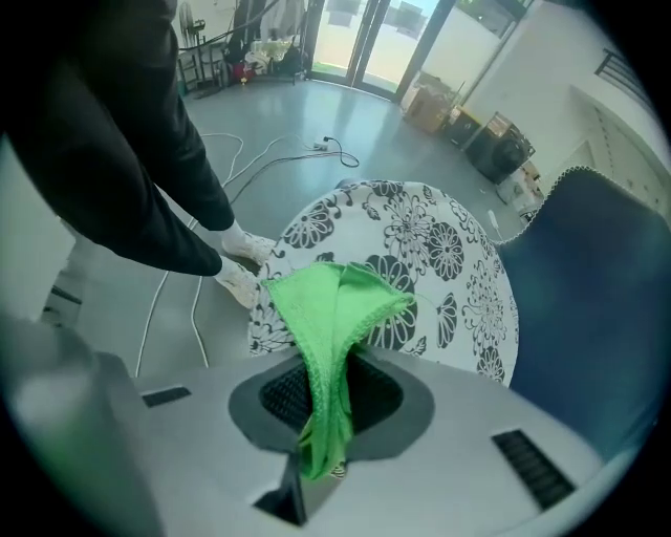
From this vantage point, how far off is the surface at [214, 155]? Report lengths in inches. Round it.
Looks like 28 inches.

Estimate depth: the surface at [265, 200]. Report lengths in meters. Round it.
The surface at [265, 200] sits about 0.67 meters away.

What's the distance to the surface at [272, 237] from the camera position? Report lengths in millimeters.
I'd estimate 625 millimeters.

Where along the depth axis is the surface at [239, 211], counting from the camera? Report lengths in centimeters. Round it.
63 centimeters or so.

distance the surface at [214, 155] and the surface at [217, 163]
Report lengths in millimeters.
~97 millimeters

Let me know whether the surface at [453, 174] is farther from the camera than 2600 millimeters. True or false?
False

